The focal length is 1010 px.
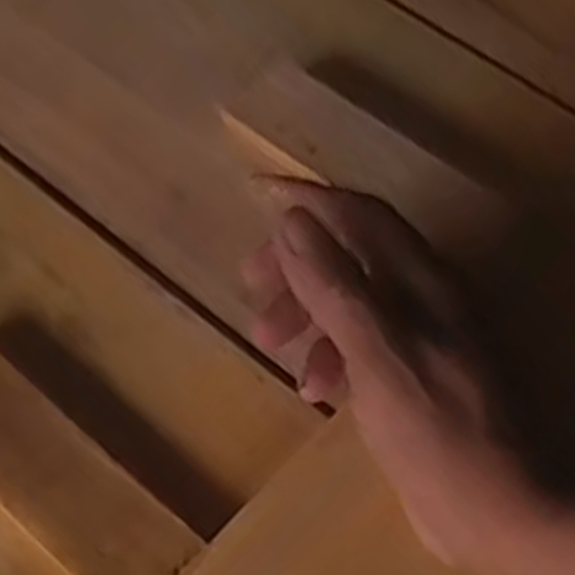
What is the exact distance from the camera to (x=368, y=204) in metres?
0.380

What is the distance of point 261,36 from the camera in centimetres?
55.6

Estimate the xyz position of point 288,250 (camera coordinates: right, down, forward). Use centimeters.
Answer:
(0.0, -1.3, 35.7)

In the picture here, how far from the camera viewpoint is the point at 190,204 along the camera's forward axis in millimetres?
497

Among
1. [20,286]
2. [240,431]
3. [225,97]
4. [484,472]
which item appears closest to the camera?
[484,472]

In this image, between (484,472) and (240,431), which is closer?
(484,472)

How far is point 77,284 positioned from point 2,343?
43 millimetres

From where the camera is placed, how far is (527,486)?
327 mm

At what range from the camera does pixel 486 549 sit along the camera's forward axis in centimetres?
33.3

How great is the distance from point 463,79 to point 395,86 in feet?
0.117

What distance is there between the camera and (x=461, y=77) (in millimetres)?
538

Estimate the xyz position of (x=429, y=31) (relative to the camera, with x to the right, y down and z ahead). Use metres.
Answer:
(0.076, -0.136, 0.553)

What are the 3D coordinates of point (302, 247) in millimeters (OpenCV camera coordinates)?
(5, -14, 356)

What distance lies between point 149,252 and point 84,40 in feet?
0.460

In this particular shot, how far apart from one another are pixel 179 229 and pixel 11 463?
0.139 metres

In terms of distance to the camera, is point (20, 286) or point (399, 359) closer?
point (399, 359)

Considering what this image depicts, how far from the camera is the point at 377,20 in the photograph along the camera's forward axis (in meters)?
0.559

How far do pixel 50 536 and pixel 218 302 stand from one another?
130 millimetres

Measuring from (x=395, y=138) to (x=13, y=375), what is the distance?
20.7cm

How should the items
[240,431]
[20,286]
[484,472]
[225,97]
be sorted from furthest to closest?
[225,97] > [20,286] > [240,431] > [484,472]

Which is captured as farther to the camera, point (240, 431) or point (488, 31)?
point (488, 31)

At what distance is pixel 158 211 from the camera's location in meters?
0.498

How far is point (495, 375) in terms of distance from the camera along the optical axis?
13.60 inches
